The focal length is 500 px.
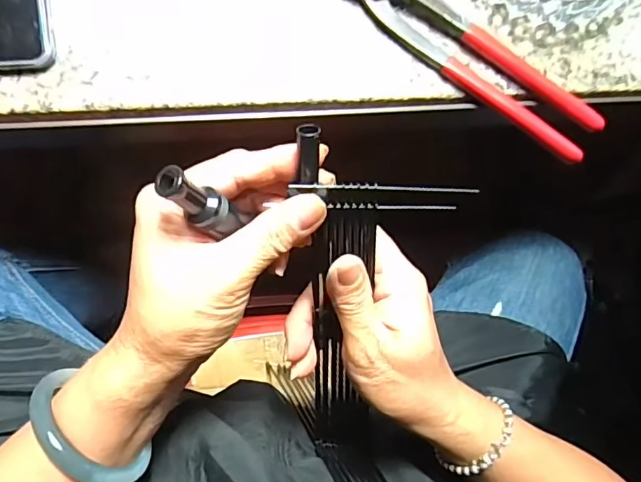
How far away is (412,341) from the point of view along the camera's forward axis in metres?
0.252

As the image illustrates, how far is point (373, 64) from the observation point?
33.4 centimetres

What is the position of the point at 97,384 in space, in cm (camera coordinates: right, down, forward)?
(-10.3, 6.6, 22.2)

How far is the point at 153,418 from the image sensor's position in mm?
245

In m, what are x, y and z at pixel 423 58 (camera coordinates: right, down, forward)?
(0.066, -0.118, 0.337)

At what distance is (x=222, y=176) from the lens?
0.223 meters

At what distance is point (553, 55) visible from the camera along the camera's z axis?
35.4 centimetres

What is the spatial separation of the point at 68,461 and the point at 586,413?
3.829 feet

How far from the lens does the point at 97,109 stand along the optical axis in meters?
0.305

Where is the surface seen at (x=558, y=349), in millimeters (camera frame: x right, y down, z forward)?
(241, 111, 516)

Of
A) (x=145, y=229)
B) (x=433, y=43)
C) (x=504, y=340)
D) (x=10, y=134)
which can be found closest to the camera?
(x=145, y=229)

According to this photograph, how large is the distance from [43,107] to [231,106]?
11.4 cm

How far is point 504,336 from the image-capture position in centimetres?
50.4

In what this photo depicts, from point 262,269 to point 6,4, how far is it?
0.759ft

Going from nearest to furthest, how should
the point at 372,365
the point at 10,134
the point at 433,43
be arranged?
1. the point at 372,365
2. the point at 433,43
3. the point at 10,134

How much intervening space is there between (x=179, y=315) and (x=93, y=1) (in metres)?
0.229

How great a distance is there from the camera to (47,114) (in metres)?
0.303

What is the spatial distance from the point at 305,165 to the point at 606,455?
117.7 centimetres

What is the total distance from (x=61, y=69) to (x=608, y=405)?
3.965 feet

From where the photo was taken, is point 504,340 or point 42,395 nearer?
point 42,395

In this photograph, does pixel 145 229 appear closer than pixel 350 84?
Yes

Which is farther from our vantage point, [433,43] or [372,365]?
[433,43]

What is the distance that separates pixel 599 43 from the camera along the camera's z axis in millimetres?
360
